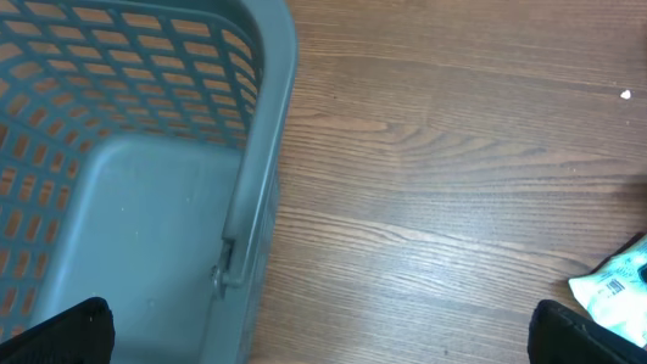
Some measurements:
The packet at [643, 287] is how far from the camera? Around 0.40 m.
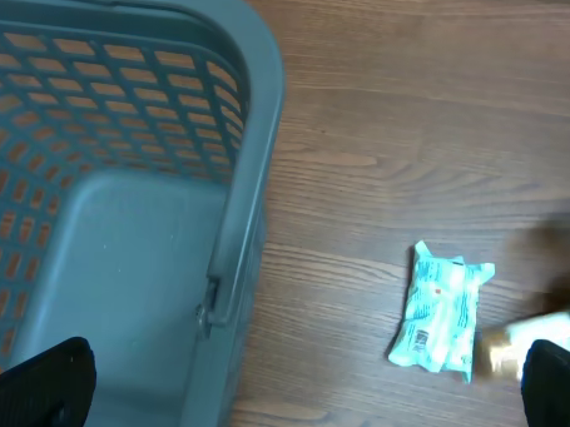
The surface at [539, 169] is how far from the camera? Around 0.45 m.
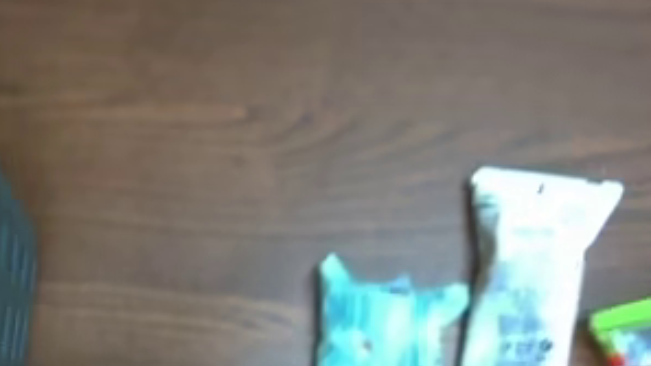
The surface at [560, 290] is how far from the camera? Around 0.39 m.
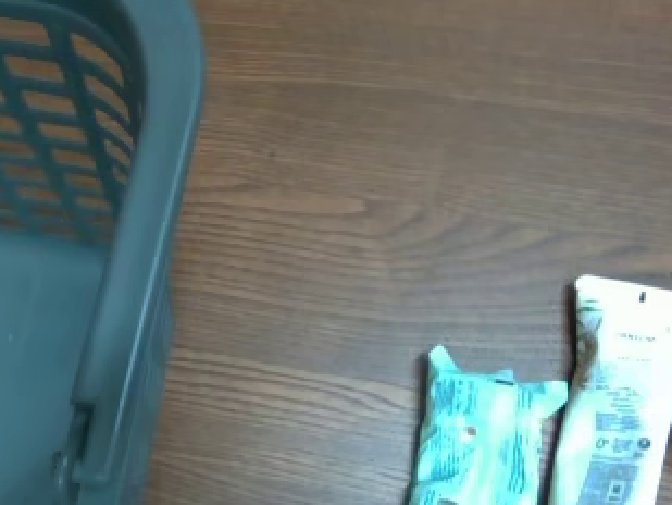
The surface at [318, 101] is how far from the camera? Around 0.52 m.
